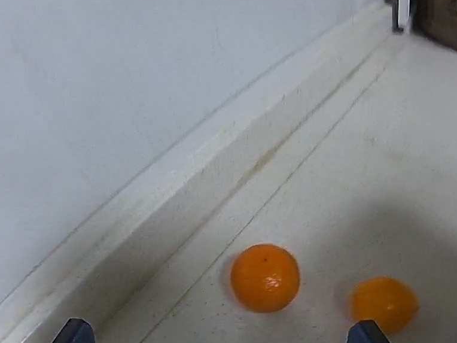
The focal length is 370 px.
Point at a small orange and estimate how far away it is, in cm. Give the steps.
Location: (266, 279)
Endpoints: (230, 278), (299, 278)
Size in the image = 299 - 230 = 69 px
Physical size ~ 3.9 cm
Distance from the camera = focal length * physical size / size in the image = 370 * 3.9 / 69 = 20.9 cm
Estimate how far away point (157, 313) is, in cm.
22.8
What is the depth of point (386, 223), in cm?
24.0
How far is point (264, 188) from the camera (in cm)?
28.4
